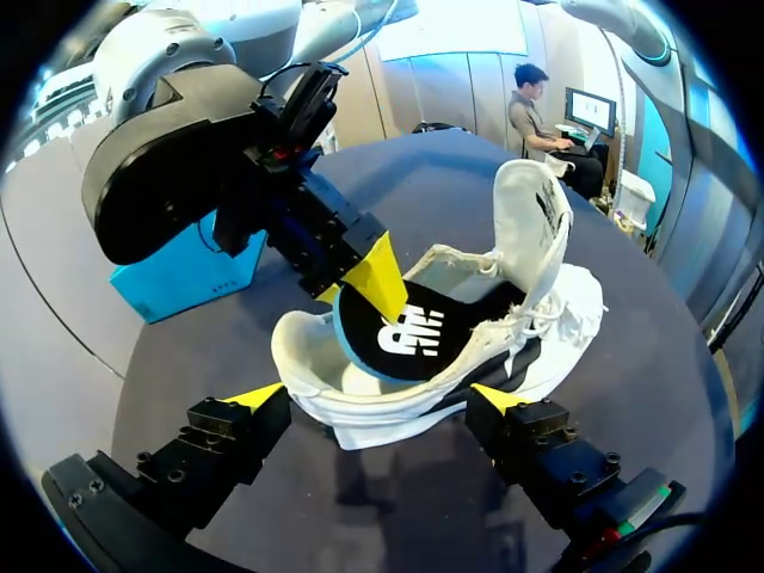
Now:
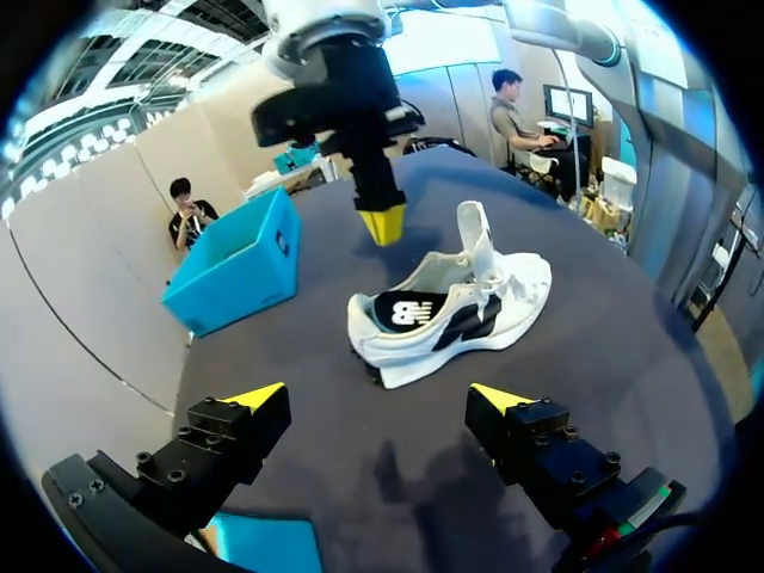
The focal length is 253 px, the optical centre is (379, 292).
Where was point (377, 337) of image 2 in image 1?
[321, 396]
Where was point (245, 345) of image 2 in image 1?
[189, 344]
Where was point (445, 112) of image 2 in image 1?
[460, 101]
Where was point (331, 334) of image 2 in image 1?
hidden
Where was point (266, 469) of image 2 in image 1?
hidden
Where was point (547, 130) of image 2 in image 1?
[564, 134]
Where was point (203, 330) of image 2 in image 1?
[153, 316]
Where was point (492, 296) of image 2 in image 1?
[532, 339]
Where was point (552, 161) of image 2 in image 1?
[568, 165]
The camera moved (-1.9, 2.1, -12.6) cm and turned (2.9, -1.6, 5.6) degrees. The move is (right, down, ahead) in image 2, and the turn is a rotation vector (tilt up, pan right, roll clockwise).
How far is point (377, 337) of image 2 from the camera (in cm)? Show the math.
In image 1: (321, 396)
Lens distortion: too large to triangulate
Estimated depth ≈ 25.6 cm
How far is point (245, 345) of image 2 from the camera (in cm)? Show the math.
In image 1: (189, 344)
Lens distortion: too large to triangulate
Estimated depth ≈ 43.9 cm
